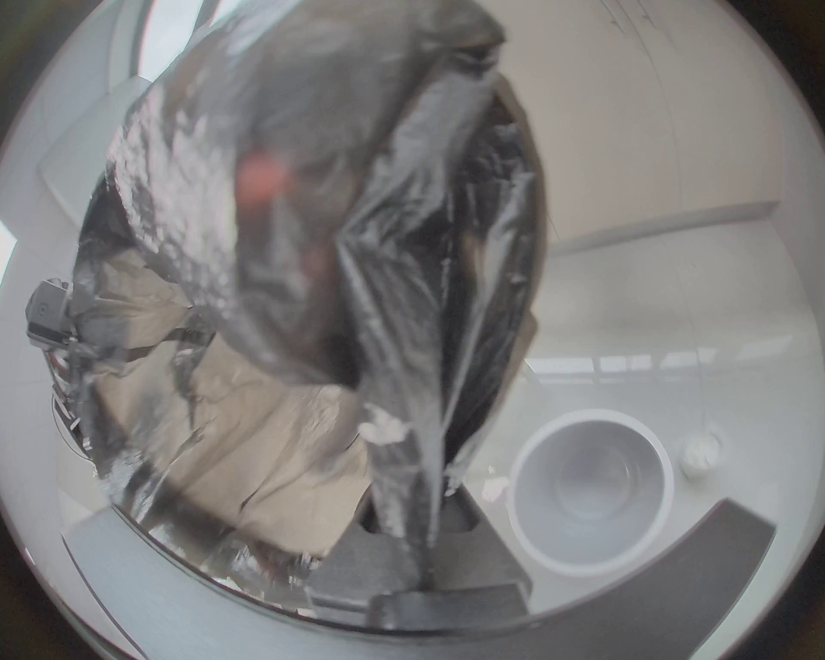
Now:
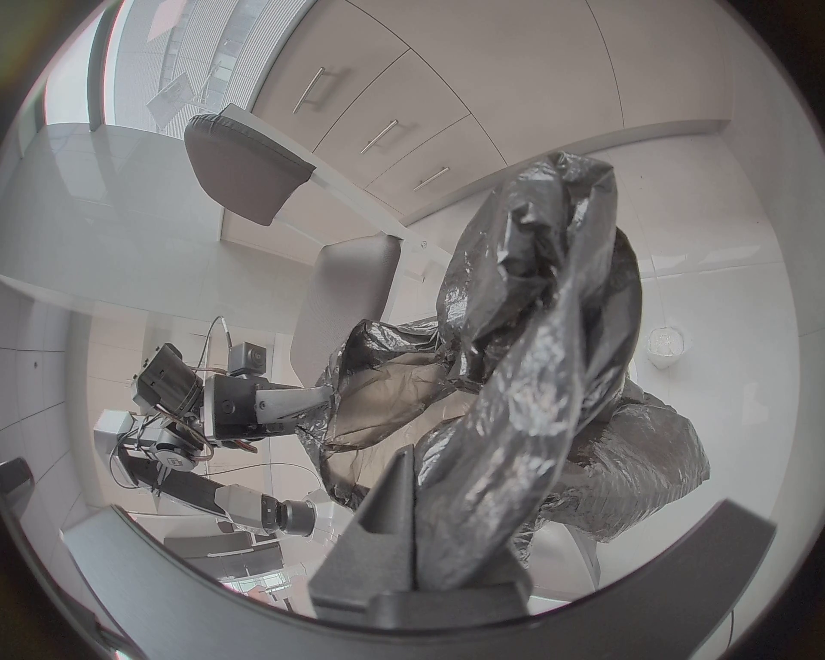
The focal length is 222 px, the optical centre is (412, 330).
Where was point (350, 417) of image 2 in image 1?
moved
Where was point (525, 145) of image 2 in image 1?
[579, 219]
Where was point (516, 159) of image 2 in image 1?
[568, 233]
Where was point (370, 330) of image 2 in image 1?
moved
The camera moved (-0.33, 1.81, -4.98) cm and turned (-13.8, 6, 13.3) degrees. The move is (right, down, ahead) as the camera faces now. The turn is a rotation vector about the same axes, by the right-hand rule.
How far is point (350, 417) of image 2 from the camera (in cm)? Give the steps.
Same point in image 1: it moved, so can't triangulate
Depth by eye: about 15.2 cm
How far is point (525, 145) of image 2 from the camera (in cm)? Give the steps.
Same point in image 1: (579, 219)
Lens distortion: too large to triangulate
Depth by eye: about 48.1 cm
